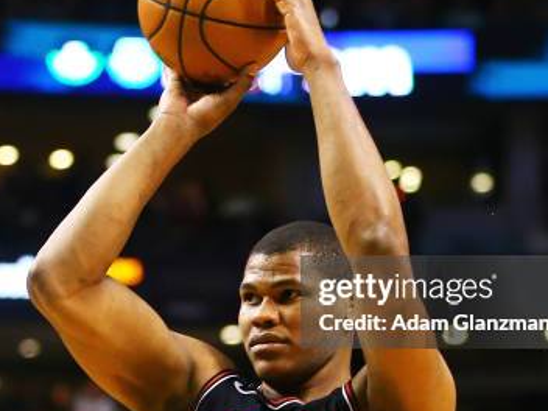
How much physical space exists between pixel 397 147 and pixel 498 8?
5.33 meters

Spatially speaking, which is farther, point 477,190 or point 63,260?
point 477,190

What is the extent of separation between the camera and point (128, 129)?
37.3 meters

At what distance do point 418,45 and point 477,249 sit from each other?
2638mm

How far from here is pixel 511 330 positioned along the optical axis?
6.95 meters

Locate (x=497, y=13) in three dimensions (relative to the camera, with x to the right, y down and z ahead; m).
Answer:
(2.66, -2.29, 32.52)

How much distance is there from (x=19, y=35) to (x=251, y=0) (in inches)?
1002

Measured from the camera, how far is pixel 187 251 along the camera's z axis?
31.8 m

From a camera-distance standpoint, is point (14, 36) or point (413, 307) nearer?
point (413, 307)

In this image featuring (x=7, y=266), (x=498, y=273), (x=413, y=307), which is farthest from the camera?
(x=7, y=266)

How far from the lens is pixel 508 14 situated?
3236 centimetres

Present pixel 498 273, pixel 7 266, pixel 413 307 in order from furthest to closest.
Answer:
pixel 7 266 > pixel 498 273 > pixel 413 307

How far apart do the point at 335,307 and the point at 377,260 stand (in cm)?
63

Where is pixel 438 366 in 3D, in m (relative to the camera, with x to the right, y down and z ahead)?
(0.35, 0.34, 5.78)

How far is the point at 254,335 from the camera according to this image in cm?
622

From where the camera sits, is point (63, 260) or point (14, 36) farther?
point (14, 36)

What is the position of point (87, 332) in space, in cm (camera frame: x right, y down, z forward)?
(-42, 29, 617)

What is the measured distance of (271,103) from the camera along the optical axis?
108 feet

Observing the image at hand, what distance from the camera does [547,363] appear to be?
125 ft

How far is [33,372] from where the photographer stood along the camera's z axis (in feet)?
145

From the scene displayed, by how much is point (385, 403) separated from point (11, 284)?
84.0 feet

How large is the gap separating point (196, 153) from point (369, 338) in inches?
1304

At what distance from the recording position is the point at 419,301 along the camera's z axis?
5700mm
